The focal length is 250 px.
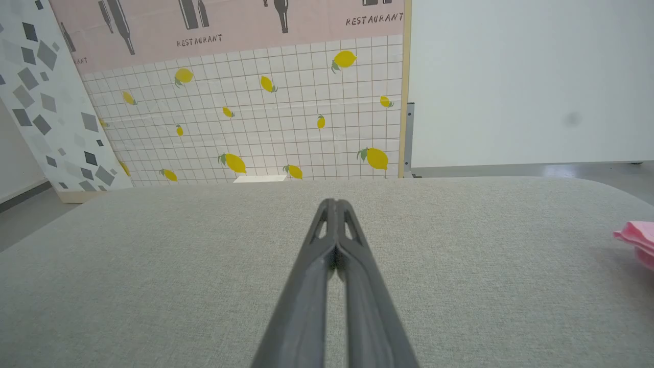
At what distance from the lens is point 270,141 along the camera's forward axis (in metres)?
1.00

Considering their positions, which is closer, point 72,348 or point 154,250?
point 72,348

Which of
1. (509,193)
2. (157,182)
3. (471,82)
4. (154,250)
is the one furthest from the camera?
(157,182)

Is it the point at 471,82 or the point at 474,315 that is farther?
the point at 471,82

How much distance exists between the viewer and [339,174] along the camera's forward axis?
1.01 metres

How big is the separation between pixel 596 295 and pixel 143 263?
484mm

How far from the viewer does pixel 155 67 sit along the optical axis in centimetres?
91.8

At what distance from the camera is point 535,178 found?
0.44 meters

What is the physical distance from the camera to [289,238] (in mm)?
329

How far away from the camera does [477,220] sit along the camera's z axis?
0.33 meters

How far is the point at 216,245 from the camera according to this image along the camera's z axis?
0.33 metres

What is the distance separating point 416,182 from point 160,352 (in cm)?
41.5

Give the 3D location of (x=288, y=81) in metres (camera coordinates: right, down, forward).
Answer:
(-0.135, -0.355, 0.881)

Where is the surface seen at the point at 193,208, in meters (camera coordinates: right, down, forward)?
(-0.228, 0.045, 0.430)

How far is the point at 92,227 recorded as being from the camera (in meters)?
0.41

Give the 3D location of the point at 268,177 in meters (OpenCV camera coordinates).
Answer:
(-0.245, -0.023, 1.059)

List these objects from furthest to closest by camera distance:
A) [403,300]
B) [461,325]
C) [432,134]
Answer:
[432,134], [403,300], [461,325]

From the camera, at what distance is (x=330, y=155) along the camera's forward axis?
985 mm

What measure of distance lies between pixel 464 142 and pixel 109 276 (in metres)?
1.17

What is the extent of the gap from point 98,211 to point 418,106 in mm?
1038

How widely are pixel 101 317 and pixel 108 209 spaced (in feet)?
1.00

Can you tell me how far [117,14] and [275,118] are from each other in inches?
25.61

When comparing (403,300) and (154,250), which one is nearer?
(403,300)
